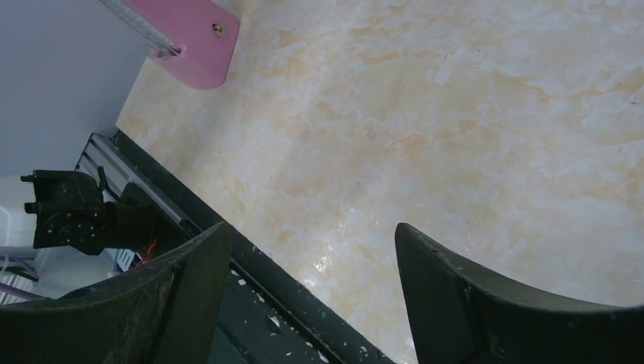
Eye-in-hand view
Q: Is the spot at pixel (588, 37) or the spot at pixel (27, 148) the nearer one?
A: The spot at pixel (588, 37)
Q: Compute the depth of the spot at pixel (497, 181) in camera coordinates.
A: 26.5 cm
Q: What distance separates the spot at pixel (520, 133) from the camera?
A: 26.3 cm
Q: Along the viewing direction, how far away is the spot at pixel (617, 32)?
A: 24.4 cm
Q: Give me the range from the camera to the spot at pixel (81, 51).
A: 58.3 cm
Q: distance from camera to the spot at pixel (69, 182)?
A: 37.9 cm
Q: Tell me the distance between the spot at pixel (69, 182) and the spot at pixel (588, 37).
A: 53.0 cm
